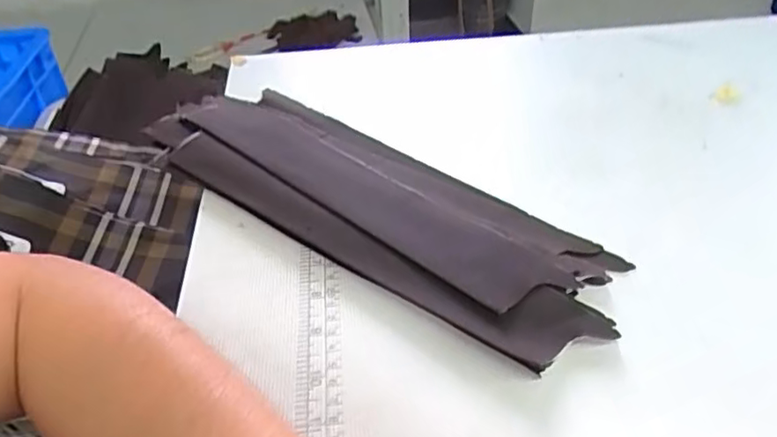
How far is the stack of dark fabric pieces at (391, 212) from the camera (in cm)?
38.9
